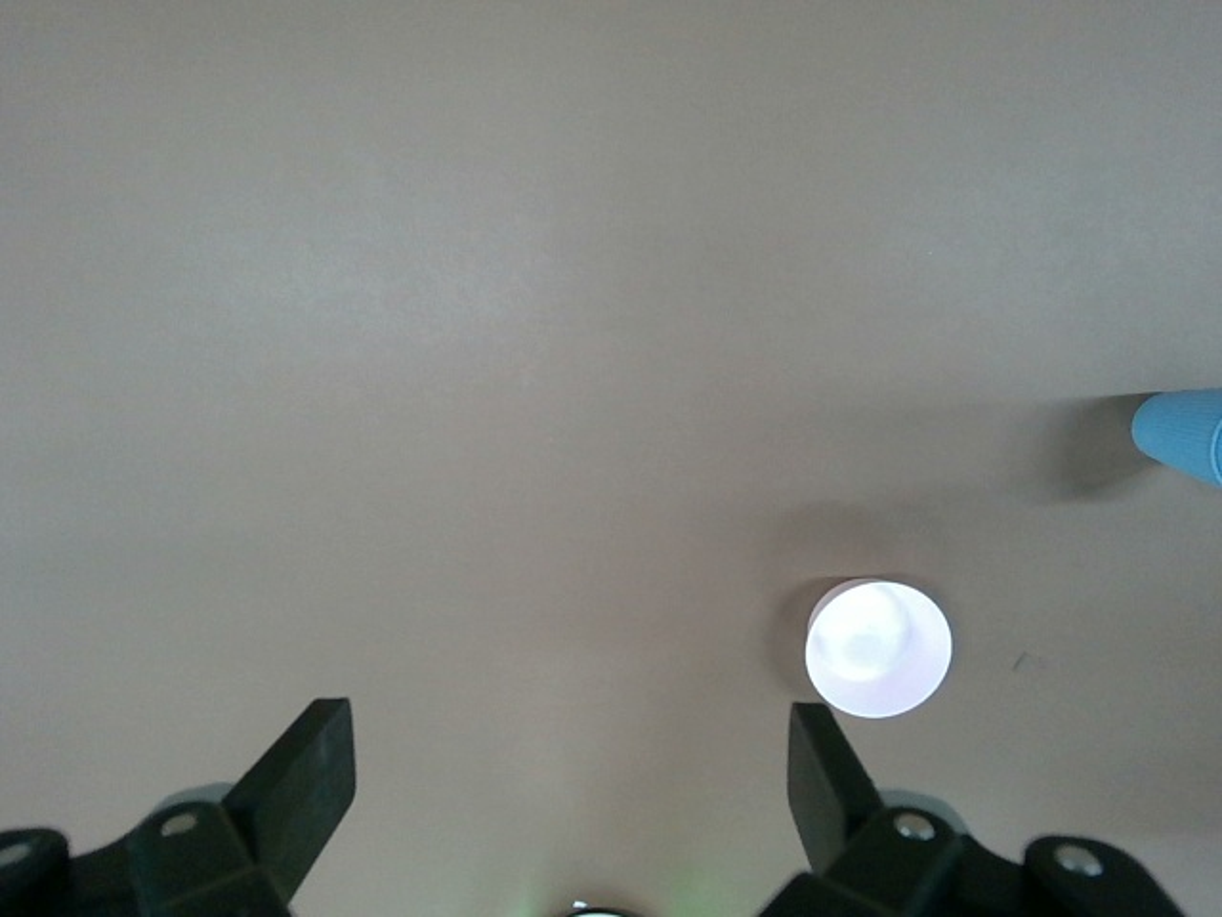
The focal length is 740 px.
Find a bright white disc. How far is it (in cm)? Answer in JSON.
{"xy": [879, 648], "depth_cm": 63.4}
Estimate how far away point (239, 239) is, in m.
0.597
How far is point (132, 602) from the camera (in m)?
0.659
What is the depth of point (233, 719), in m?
0.677
